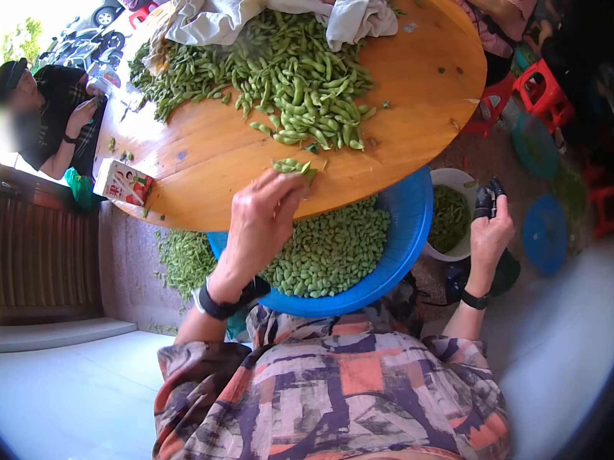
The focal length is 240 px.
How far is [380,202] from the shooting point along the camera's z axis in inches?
19.72

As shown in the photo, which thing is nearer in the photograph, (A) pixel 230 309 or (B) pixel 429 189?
(A) pixel 230 309

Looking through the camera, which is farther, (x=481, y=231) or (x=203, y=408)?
(x=481, y=231)

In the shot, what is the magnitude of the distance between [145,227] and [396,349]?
147.7 cm

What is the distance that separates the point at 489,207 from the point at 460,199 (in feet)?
2.04

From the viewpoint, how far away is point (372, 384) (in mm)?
231

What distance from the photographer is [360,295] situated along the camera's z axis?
14.66 inches

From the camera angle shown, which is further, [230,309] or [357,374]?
[230,309]

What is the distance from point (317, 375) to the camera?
0.25 m

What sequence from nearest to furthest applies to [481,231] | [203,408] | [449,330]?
[203,408]
[481,231]
[449,330]

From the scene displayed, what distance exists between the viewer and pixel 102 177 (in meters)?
0.27

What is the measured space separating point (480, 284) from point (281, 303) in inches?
13.08

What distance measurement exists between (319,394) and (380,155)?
12.88 inches

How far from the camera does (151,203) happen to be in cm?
37.2

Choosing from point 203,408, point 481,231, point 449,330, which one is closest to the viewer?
point 203,408

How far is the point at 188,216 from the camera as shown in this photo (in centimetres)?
35.9

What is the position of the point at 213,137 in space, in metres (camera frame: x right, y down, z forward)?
(-0.161, -0.161, 0.366)

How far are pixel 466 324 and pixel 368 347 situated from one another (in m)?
0.18

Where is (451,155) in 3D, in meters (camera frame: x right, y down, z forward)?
(0.778, -0.378, 1.035)

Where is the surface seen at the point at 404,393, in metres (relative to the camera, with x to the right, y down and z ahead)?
(0.118, 0.191, 0.208)

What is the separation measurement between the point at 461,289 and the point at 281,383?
1.005 feet

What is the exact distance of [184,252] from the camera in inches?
43.04

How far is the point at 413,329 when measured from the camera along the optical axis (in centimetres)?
39.8
